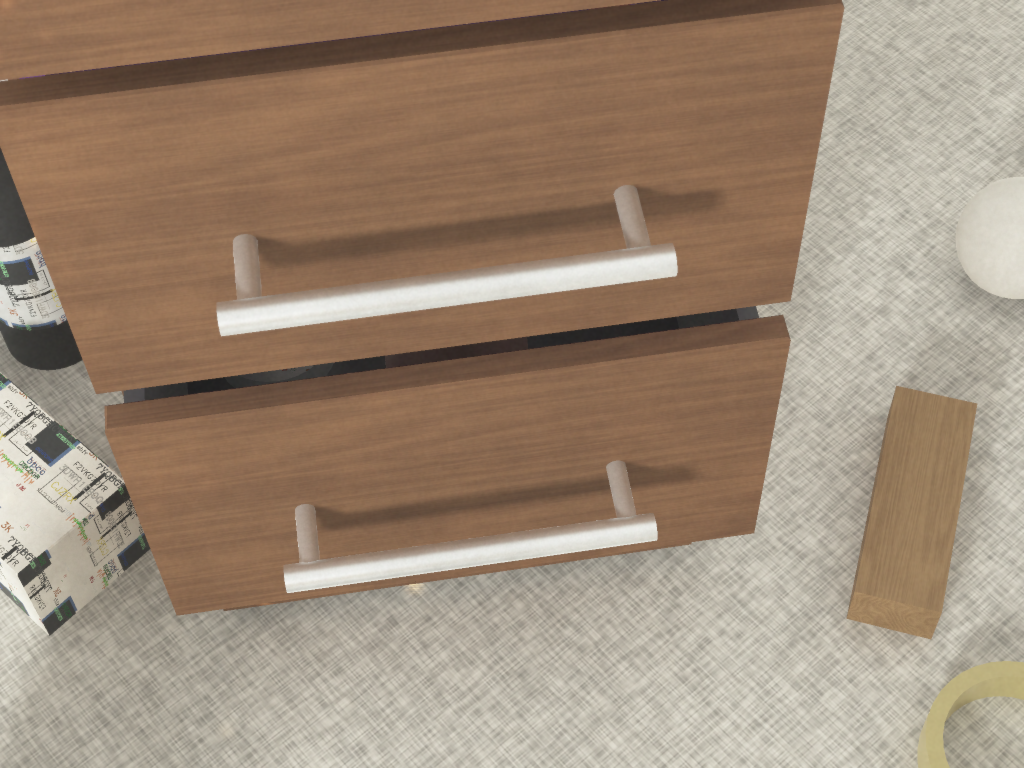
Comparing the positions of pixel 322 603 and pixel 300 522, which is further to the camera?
pixel 322 603

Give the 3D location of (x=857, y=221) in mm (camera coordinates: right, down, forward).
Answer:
(215, -101, 1082)

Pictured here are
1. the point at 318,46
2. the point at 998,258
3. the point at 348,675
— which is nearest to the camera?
the point at 318,46

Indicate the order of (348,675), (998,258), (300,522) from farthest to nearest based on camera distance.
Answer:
(998,258) → (348,675) → (300,522)

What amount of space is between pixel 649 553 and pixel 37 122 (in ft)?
1.712

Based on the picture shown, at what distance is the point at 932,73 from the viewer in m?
1.152

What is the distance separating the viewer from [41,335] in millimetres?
1002

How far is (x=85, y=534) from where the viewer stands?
2.956 ft

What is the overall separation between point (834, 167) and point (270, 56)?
65.9 cm

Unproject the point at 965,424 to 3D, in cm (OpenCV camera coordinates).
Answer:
(25.0, 2.2, 95.9)

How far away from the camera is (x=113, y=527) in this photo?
91.8cm

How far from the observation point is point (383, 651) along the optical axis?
92.2cm

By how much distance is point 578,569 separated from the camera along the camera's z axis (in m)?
0.948

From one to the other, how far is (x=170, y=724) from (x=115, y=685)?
38 mm

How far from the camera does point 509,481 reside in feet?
2.287

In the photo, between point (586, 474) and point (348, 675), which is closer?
point (586, 474)

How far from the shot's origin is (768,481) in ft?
3.205

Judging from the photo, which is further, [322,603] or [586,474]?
[322,603]

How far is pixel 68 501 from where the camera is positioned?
0.899 m

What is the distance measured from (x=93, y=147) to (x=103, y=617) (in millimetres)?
472

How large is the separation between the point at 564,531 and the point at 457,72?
22.3cm

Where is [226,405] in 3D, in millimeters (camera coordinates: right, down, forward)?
(-104, 8, 632)

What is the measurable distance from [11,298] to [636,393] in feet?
1.498
